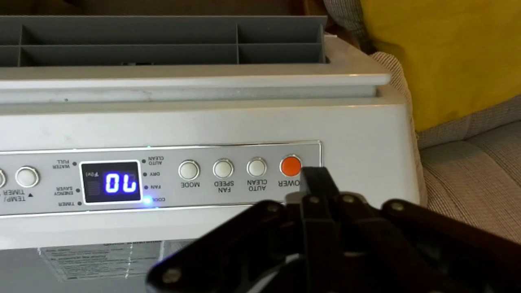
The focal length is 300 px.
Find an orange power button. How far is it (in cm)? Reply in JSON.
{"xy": [290, 164], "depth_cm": 23.3}
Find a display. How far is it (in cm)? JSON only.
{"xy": [111, 177], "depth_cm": 22.3}
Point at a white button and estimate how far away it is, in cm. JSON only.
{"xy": [26, 176], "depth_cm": 21.7}
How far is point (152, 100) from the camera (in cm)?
23.2
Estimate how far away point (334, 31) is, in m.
0.610
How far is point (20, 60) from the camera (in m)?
0.258
